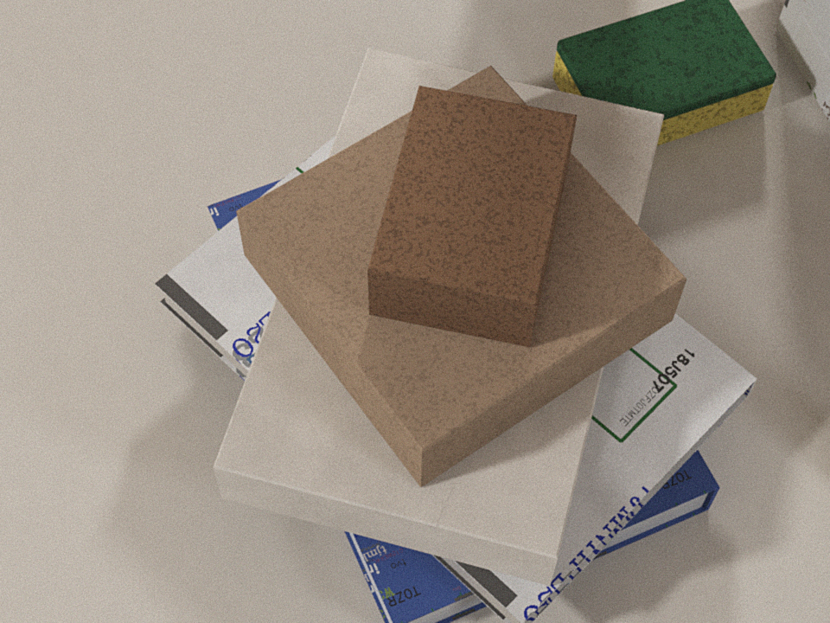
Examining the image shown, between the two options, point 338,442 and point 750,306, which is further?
point 750,306

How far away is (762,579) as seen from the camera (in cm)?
57.4

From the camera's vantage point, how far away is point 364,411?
525 mm

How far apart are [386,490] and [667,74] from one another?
25.5 centimetres

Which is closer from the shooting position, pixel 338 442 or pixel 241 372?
pixel 338 442

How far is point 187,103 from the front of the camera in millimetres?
681

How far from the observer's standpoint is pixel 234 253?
595 millimetres

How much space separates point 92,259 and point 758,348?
0.291m

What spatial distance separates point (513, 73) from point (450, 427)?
255 mm

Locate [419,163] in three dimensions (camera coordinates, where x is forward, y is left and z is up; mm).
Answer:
(501, -2, 51)

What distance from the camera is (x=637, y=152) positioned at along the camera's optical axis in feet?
1.913

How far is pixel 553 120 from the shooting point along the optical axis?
51.0 centimetres

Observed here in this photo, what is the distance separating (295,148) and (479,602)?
229 mm

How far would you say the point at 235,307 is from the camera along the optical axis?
22.96 inches

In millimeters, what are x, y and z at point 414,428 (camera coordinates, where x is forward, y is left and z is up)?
(489, 0, -39)

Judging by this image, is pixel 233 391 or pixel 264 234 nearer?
pixel 264 234

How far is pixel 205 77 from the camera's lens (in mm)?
689
